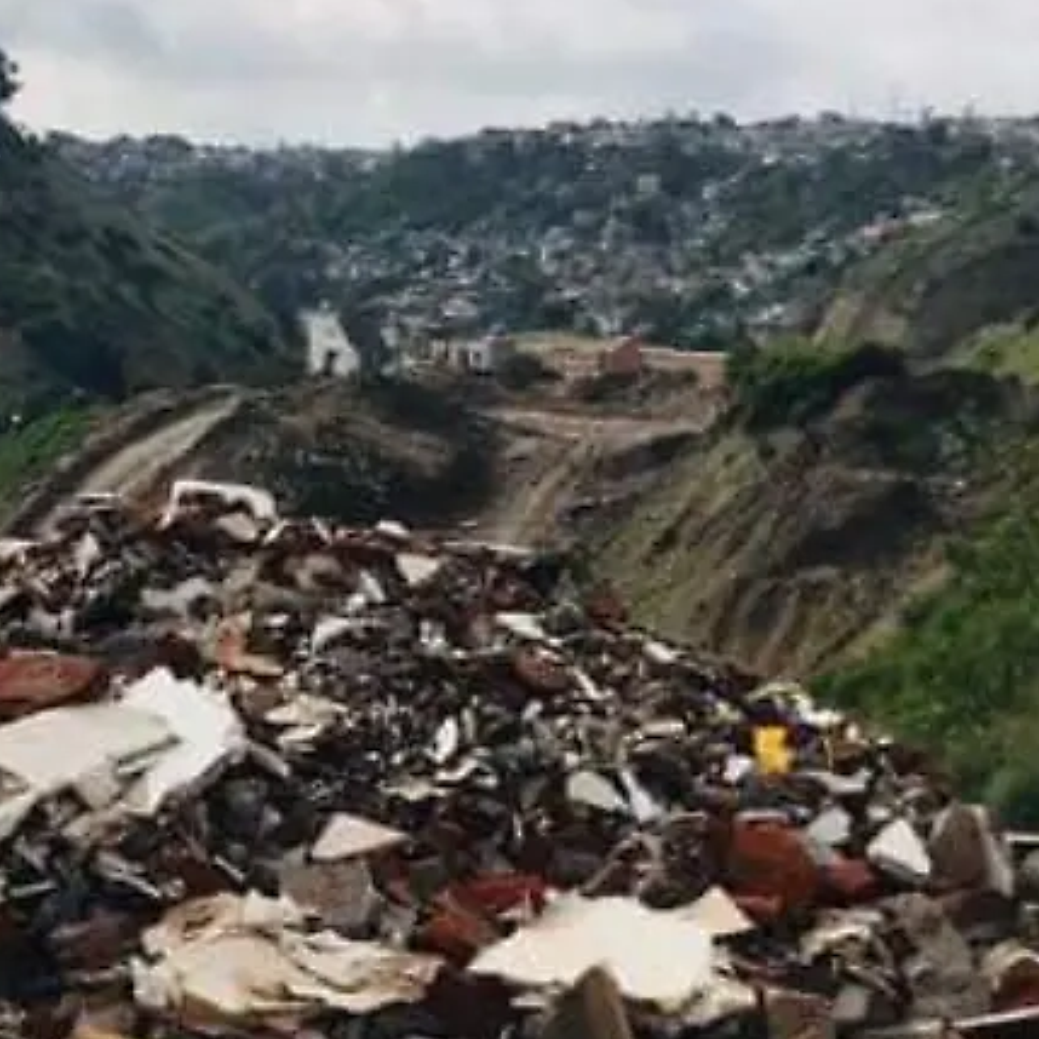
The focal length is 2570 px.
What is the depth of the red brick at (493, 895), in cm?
583.6
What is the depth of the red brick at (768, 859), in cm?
623.8
